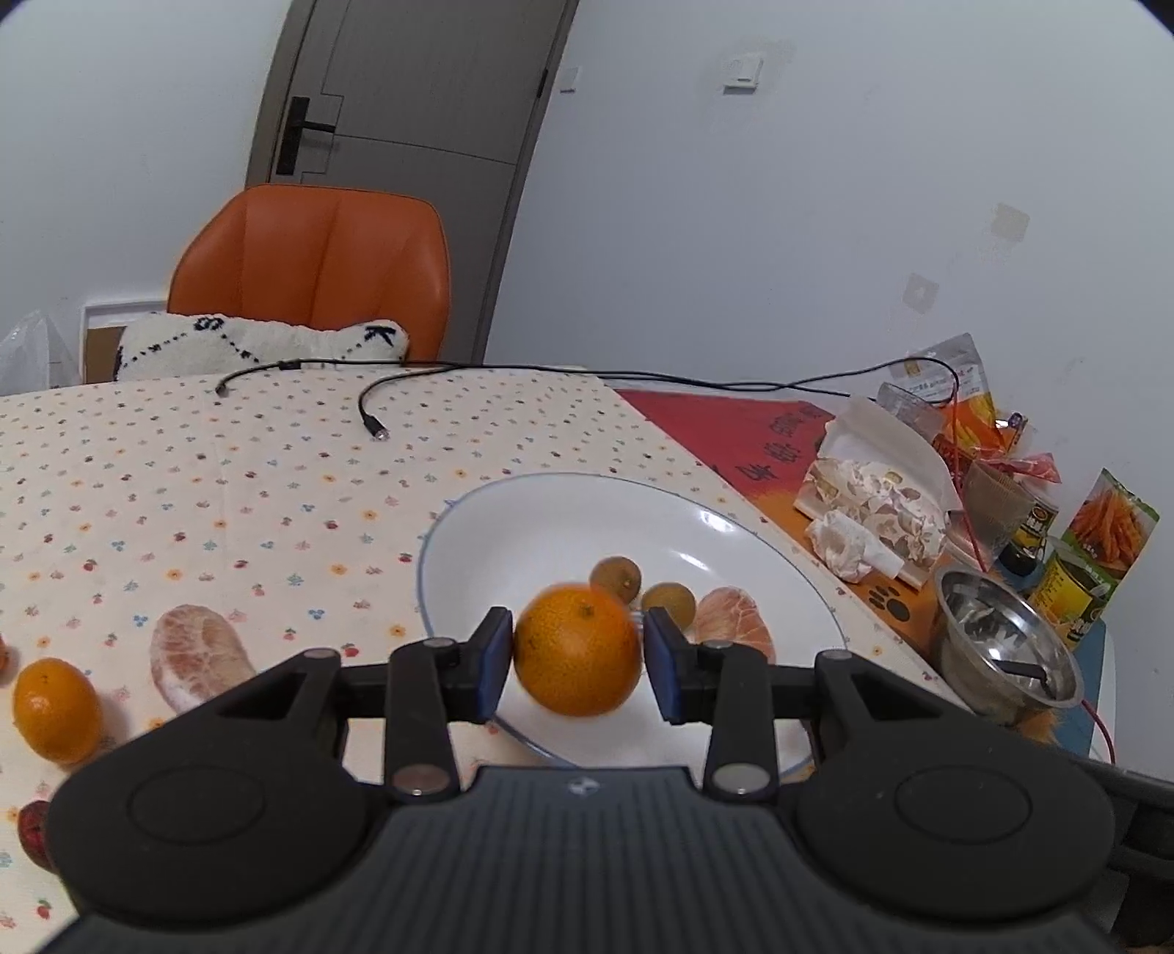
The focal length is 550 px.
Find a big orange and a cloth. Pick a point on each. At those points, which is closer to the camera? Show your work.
Big orange: pixel (577, 643), depth ≈ 14.3 cm
Cloth: pixel (161, 346), depth ≈ 58.1 cm
Depths: 14.3 < 58.1
Answer: big orange
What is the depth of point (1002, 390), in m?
0.611
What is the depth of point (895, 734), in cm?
6.2
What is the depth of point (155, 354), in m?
0.574
